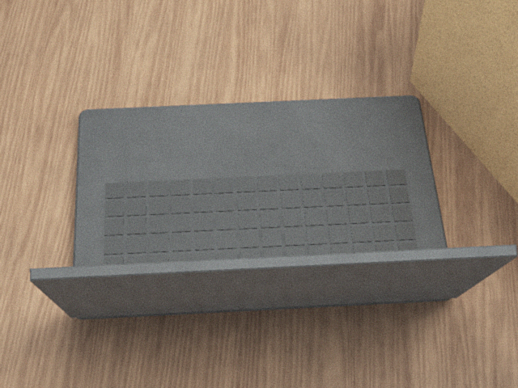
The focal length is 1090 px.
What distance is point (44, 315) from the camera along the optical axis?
2.935ft

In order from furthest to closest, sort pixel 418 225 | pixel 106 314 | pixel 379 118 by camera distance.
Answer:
pixel 379 118
pixel 418 225
pixel 106 314

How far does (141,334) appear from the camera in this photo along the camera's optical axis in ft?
2.906

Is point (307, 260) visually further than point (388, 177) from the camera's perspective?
No

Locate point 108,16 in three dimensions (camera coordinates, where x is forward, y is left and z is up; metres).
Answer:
(1.085, 0.150, 0.177)

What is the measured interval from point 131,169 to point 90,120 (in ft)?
0.226

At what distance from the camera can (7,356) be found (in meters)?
0.873

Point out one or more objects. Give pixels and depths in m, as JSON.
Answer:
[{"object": "laptop", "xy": [258, 209], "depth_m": 0.941}]

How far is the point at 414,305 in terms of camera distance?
0.902 metres

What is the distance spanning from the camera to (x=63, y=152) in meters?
0.989

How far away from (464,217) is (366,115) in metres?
0.132

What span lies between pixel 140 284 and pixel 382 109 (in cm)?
35.8

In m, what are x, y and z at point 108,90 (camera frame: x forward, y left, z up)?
(1.031, 0.142, 0.097)

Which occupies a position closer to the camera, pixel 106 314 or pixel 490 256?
pixel 490 256

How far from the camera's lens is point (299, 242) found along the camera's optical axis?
0.921m

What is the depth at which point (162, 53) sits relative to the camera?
41.66 inches

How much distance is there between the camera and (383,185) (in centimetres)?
95.6

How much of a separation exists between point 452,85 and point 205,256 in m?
0.271
